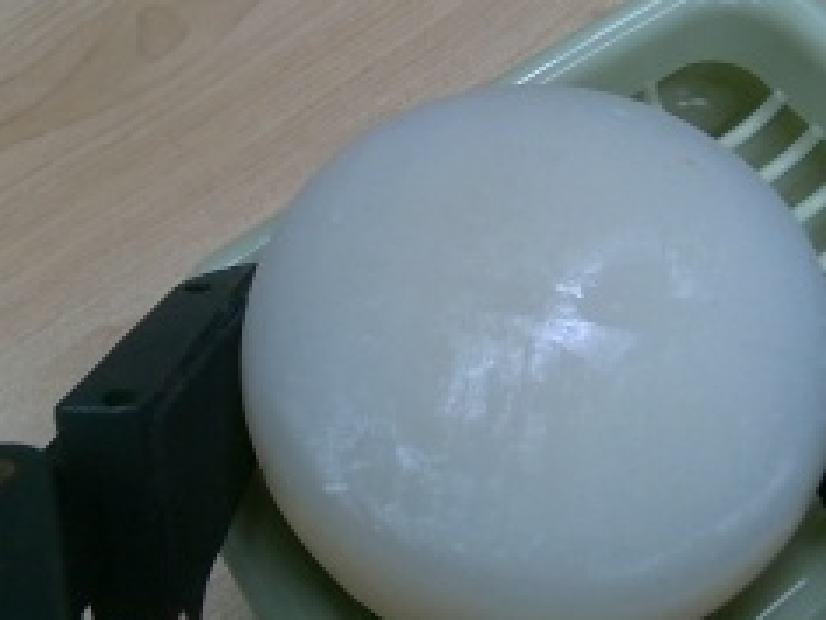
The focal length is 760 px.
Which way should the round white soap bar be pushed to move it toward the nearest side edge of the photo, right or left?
Right.
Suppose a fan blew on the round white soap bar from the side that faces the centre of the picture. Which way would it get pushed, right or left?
Right.
